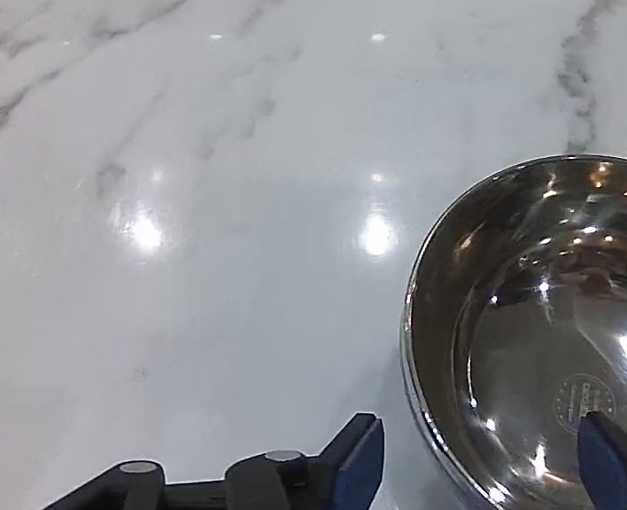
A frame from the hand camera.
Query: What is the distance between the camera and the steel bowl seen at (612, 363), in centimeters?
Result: Approximately 17.1 centimeters
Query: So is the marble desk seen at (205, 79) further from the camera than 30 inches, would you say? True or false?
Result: False
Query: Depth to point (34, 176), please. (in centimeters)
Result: Approximately 28.8 centimeters
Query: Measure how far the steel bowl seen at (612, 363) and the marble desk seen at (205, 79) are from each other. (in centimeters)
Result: Approximately 23.3 centimeters
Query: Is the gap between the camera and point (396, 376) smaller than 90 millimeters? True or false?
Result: False
